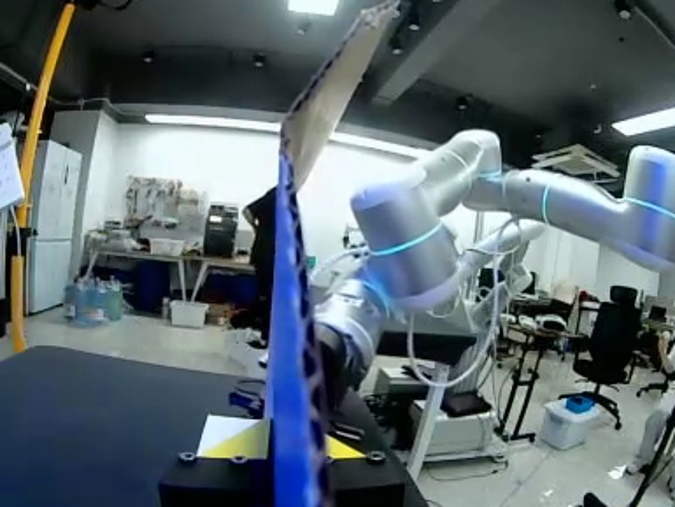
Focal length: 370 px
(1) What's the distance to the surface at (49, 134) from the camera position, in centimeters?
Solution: 381.6
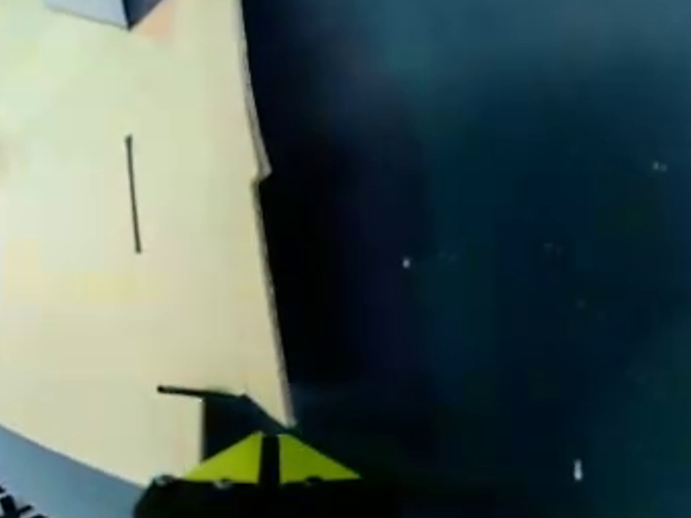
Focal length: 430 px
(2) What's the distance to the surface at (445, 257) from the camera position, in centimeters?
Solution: 9.4
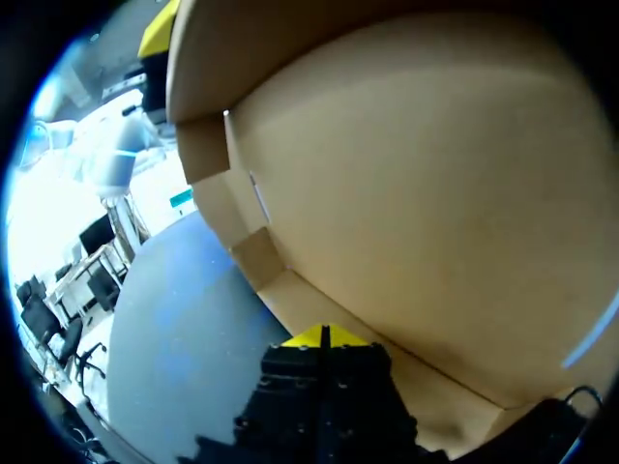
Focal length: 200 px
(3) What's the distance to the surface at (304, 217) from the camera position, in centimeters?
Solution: 10.6
